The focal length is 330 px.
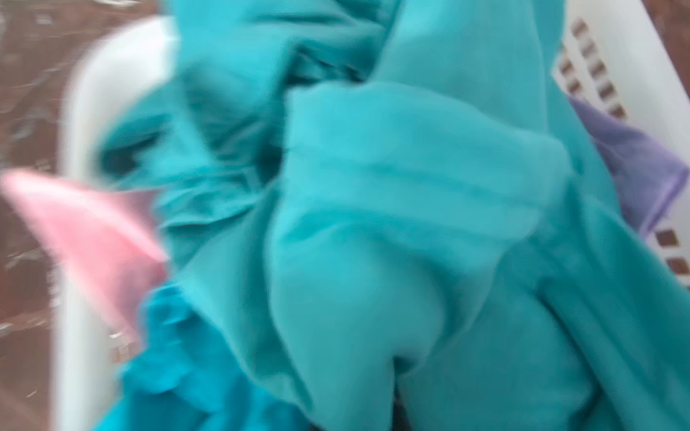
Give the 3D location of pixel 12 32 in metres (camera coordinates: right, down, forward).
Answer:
(-0.326, -0.170, 0.322)

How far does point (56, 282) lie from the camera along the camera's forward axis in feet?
0.91

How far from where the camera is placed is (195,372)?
13.1 centimetres

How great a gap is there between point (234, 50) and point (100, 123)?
0.10 metres

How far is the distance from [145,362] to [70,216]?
64 mm

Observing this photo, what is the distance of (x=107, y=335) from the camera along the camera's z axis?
6.01 inches

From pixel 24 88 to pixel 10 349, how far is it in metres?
0.22

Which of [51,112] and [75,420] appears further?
[51,112]

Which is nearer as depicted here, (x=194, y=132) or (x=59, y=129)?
(x=194, y=132)

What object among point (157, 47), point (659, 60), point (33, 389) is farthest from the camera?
point (33, 389)

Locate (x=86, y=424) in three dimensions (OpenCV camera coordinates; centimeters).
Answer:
(-10.4, 7.8, 14.3)

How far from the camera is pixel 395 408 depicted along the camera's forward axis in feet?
0.25

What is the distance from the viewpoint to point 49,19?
1.042 feet

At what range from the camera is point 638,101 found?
0.14m

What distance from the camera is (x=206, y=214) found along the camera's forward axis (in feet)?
0.37

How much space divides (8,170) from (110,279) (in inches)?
10.24

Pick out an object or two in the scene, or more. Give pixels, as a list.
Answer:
- teal t-shirt [405,198]

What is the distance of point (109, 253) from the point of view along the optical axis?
0.477 ft
